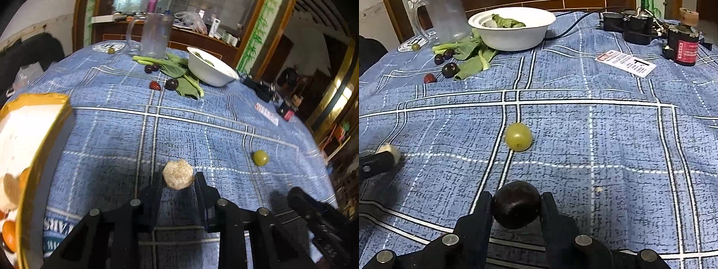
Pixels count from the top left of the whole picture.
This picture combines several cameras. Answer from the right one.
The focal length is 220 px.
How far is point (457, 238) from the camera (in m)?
0.076
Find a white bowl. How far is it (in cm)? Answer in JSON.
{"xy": [513, 29], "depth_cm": 29.6}
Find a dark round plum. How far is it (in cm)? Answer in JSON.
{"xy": [516, 204], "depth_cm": 10.8}
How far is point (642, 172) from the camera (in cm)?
15.2
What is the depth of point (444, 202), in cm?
17.0
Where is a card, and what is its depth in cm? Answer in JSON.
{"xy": [626, 63], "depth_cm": 27.5}
